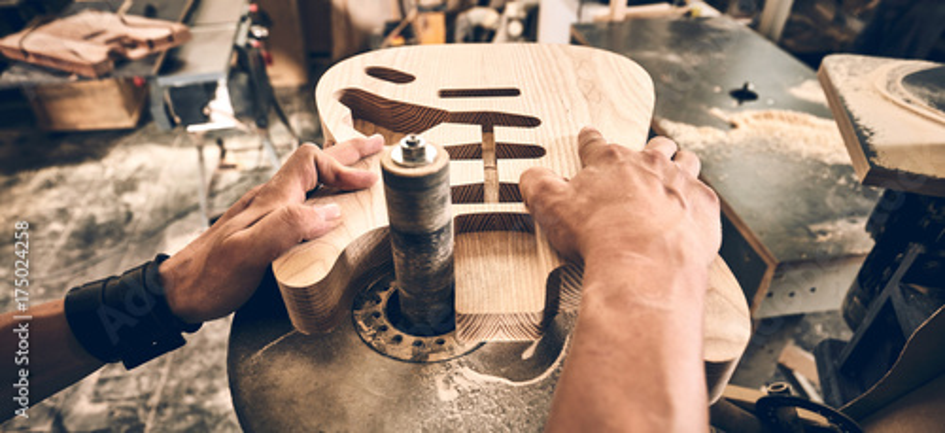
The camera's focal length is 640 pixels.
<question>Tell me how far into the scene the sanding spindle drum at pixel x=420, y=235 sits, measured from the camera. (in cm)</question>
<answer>45.2 centimeters</answer>
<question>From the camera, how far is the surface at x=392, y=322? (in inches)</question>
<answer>21.8 inches</answer>
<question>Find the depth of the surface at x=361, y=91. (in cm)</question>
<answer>63.6 centimeters</answer>
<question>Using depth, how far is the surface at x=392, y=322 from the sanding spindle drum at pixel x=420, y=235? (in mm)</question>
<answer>132 millimeters</answer>
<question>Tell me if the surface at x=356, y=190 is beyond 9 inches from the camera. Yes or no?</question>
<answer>Yes</answer>
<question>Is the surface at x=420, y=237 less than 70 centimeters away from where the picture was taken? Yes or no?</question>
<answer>Yes</answer>
